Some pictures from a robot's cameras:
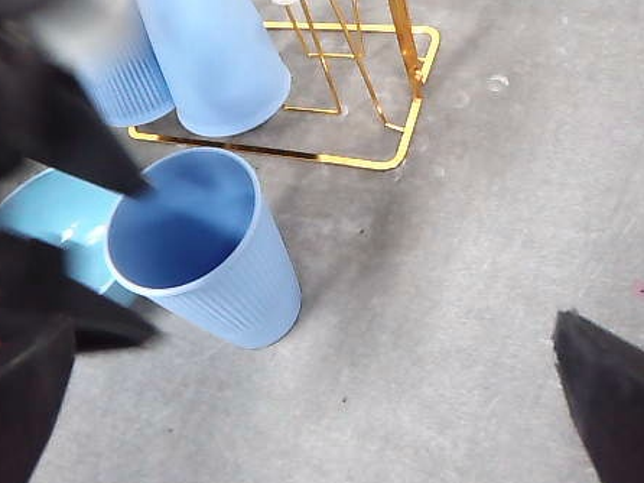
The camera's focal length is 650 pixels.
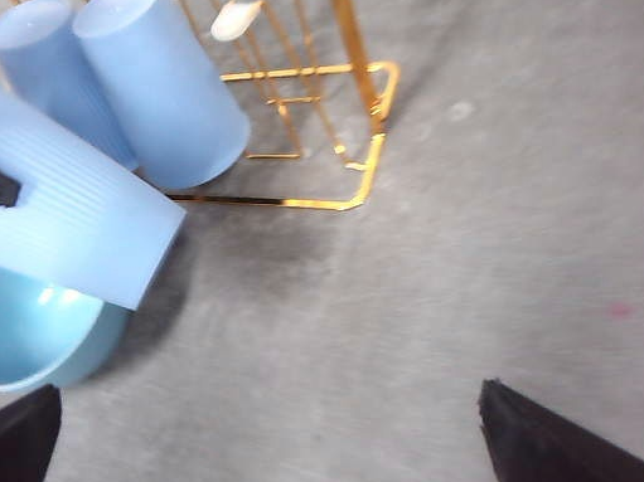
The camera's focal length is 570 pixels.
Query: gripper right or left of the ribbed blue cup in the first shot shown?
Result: right
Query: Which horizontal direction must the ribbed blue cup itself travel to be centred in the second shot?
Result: right
